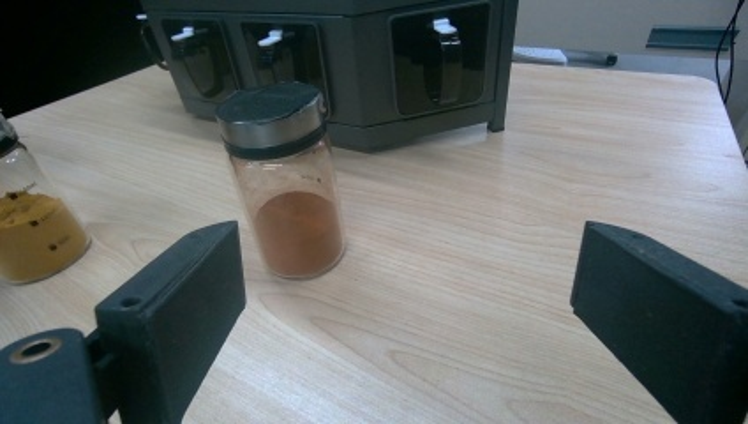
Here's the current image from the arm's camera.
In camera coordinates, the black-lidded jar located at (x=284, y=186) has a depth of 20.2 centimeters.
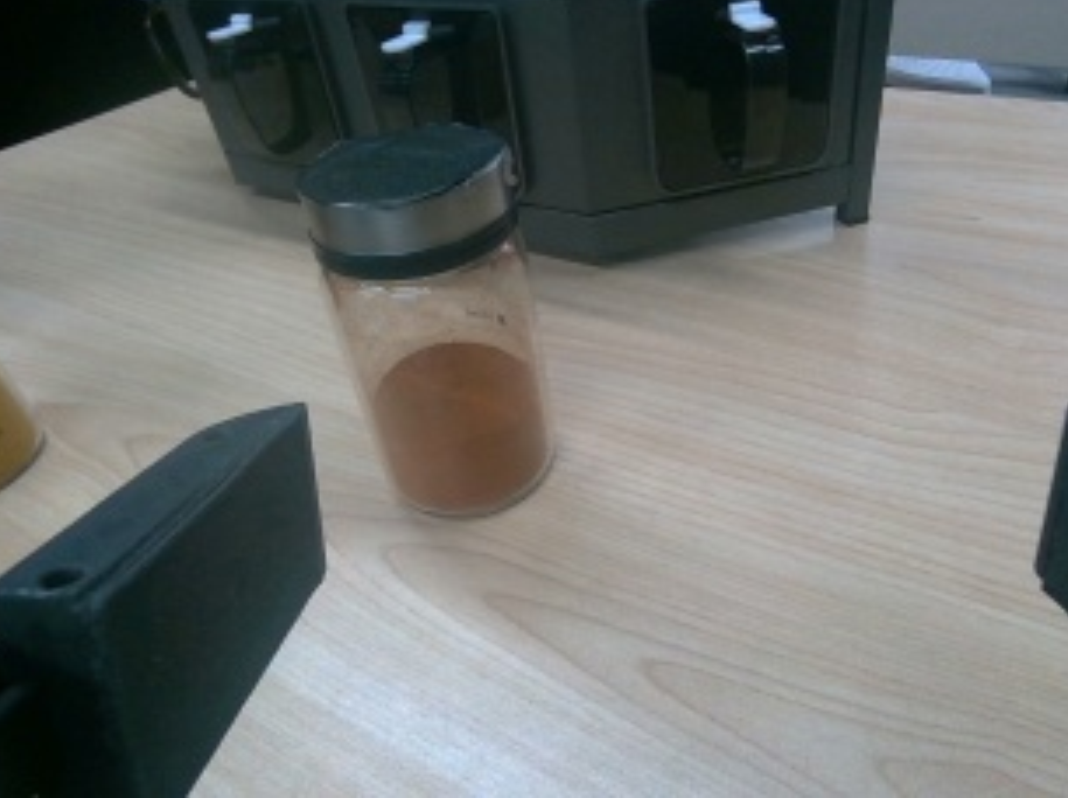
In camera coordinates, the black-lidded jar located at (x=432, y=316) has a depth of 19.8 centimeters.
